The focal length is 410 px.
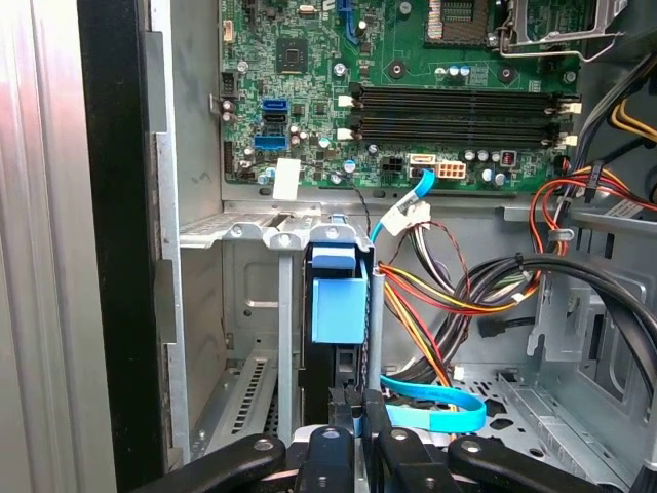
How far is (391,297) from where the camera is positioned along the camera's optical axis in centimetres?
25.9

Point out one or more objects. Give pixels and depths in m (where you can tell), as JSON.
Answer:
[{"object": "flat blue cable", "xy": [442, 416]}, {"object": "motherboard", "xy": [308, 62], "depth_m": 0.276}, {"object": "disk", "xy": [339, 308], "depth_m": 0.160}]

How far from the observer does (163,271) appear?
14.6cm

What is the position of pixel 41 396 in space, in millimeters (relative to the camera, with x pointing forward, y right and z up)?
(340, -243, -123)

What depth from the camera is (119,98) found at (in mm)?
130

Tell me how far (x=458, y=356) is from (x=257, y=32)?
0.941 feet

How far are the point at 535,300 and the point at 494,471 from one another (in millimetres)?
255

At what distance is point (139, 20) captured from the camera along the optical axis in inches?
4.99

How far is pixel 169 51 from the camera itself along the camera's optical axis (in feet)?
0.442

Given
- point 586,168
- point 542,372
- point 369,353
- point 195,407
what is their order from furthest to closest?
point 542,372, point 586,168, point 195,407, point 369,353

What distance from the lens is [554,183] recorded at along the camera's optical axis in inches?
10.62

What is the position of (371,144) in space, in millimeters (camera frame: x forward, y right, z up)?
(284, 30, 75)

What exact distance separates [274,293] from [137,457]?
176 mm

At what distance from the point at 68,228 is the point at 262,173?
0.164 meters

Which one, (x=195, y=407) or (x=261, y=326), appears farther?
(x=261, y=326)

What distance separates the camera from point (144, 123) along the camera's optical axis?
133mm

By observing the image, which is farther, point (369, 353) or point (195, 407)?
point (195, 407)

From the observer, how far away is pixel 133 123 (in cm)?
13.1
